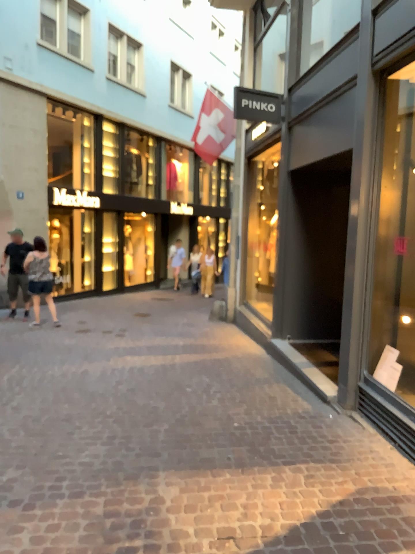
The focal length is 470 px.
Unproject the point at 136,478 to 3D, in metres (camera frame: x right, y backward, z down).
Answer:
(-0.41, -2.73, 1.21)

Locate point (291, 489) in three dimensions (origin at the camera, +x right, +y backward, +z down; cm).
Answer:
(48, -261, 122)

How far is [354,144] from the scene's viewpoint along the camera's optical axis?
155 inches

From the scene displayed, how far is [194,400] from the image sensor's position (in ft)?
13.9

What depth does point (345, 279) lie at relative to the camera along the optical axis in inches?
160

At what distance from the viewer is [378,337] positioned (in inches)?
157

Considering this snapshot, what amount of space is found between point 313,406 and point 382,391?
2.21 ft

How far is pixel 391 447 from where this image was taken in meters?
3.22

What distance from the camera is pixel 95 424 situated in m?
3.61

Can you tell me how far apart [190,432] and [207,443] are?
0.23 meters

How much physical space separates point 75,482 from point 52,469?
0.25 metres

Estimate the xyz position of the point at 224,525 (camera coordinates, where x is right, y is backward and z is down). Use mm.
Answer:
(88, -2262, 1235)

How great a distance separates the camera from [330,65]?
4.70 m

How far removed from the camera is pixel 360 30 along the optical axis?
3801 millimetres

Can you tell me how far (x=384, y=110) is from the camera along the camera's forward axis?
3.76 meters

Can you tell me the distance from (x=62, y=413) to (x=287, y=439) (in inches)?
72.1

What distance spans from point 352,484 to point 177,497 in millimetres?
1005
